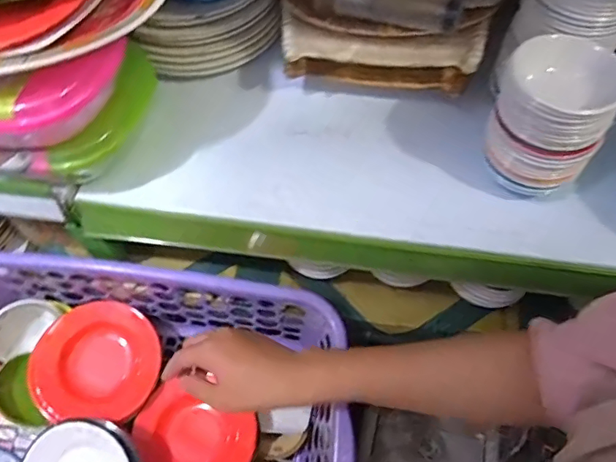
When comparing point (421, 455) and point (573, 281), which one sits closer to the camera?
point (573, 281)

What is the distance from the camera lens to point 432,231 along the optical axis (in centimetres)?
48.3

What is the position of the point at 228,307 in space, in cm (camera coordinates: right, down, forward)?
(-9.2, 8.8, 59.3)

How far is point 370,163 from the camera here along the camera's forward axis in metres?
0.518

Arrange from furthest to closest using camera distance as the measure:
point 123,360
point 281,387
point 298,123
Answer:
point 123,360, point 298,123, point 281,387

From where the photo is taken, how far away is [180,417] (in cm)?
57.4

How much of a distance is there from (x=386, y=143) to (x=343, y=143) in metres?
0.044

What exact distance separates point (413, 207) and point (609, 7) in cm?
21.9

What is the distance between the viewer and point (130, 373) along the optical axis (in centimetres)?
60.3

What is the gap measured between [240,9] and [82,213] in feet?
0.831

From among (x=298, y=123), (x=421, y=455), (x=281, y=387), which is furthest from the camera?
(x=421, y=455)

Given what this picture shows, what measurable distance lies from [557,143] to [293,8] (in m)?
0.270

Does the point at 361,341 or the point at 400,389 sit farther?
the point at 361,341

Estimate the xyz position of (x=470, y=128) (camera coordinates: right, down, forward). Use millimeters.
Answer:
(162, -102, 521)

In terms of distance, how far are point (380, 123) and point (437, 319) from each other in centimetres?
22.2

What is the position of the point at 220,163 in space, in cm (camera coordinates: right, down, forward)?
(-8.8, -6.8, 51.7)

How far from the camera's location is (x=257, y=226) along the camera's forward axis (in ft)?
1.619

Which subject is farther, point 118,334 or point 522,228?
point 118,334

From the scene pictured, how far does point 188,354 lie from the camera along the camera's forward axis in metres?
0.454

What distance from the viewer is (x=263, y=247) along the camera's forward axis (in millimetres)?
506

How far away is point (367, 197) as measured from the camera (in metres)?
0.503

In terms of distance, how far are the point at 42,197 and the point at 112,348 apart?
0.205 metres
